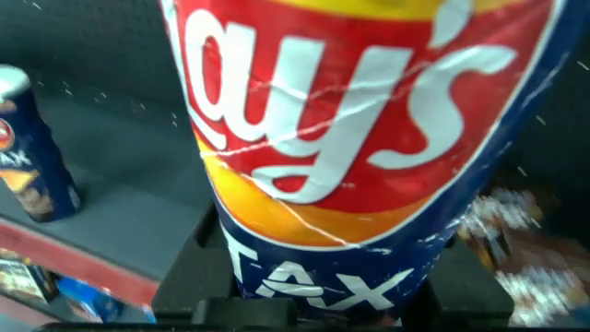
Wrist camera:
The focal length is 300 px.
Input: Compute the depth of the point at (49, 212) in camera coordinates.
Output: Around 0.396 m
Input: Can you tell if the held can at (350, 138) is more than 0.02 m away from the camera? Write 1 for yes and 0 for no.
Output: 1
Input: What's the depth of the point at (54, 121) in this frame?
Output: Around 0.586 m
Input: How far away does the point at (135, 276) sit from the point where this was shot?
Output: Around 0.381 m
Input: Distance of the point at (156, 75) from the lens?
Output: Around 0.536 m
